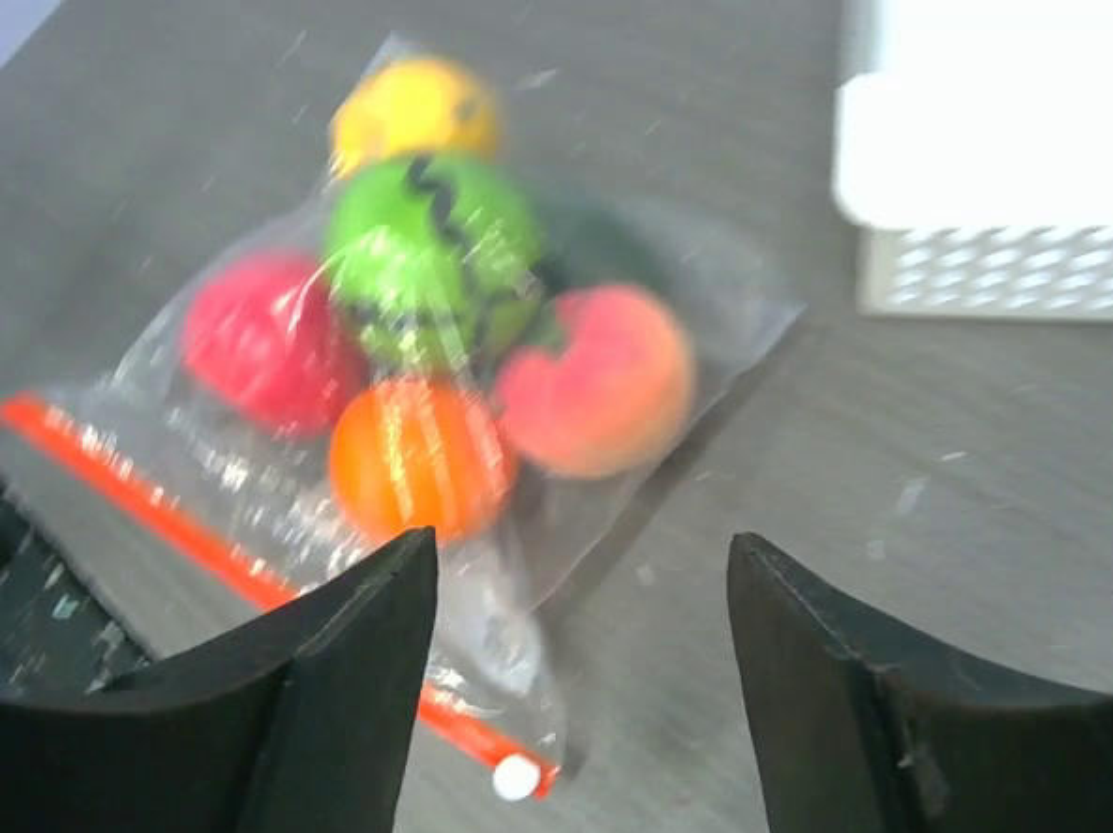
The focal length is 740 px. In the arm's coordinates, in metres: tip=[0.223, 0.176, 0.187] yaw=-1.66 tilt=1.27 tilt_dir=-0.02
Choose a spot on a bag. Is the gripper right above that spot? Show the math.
Bag: at (460, 348)
Going straight down, the gripper lands at: (684, 654)
Gap right in the image ≈ -0.067 m
Gap up in the image ≈ 0.102 m
Image right, in the arm's axes = (cos(yaw), sin(yaw)) = (cos(-1.66), sin(-1.66)) = (-0.089, -0.996)
Image up, in the arm's axes = (-sin(yaw), cos(yaw)) = (0.996, -0.089)
Move = gap right * image right + gap up * image up = -0.067 * (-0.089, -0.996) + 0.102 * (0.996, -0.089) = (0.108, 0.058) m
Goal = tip + move = (0.223, 0.176) + (0.108, 0.058) = (0.331, 0.234) m
Distance to move = sqrt(0.108^2 + 0.058^2) = 0.123 m
Lined up (within 0.02 m)? 0.123 >= 0.02, so no
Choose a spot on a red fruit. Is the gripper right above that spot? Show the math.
Red fruit: at (265, 342)
Going straight down, the gripper lands at: (684, 654)
Gap right in the image ≈ -0.154 m
Gap up in the image ≈ 0.118 m
Image right, in the arm's axes = (cos(yaw), sin(yaw)) = (cos(-1.66), sin(-1.66)) = (-0.089, -0.996)
Image up, in the arm's axes = (-sin(yaw), cos(yaw)) = (0.996, -0.089)
Move = gap right * image right + gap up * image up = -0.154 * (-0.089, -0.996) + 0.118 * (0.996, -0.089) = (0.131, 0.143) m
Goal = tip + move = (0.223, 0.176) + (0.131, 0.143) = (0.354, 0.319) m
Distance to move = sqrt(0.131^2 + 0.143^2) = 0.194 m
Lined up (within 0.02 m)? 0.194 >= 0.02, so no
